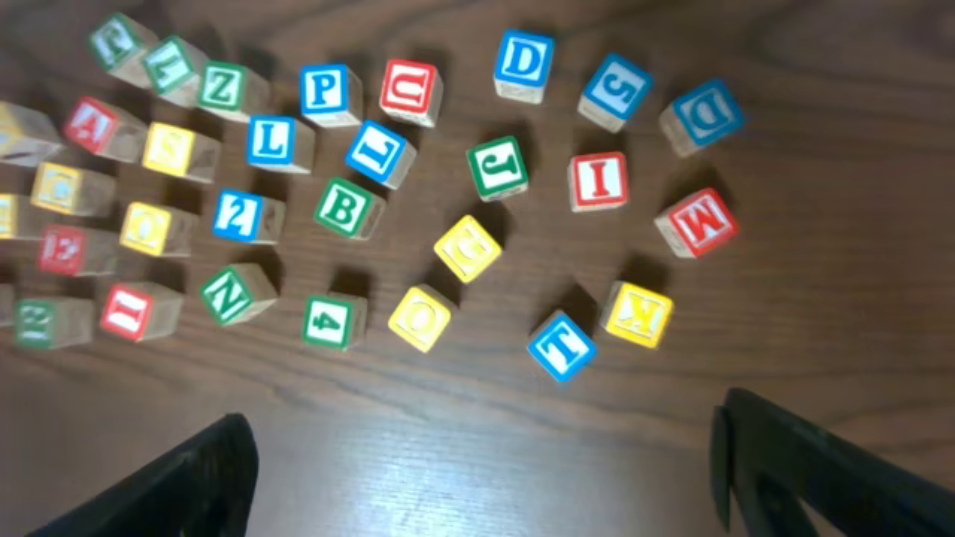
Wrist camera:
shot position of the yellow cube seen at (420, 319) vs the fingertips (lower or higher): Higher.
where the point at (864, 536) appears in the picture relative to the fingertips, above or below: Below.
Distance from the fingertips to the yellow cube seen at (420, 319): 20.1 cm.
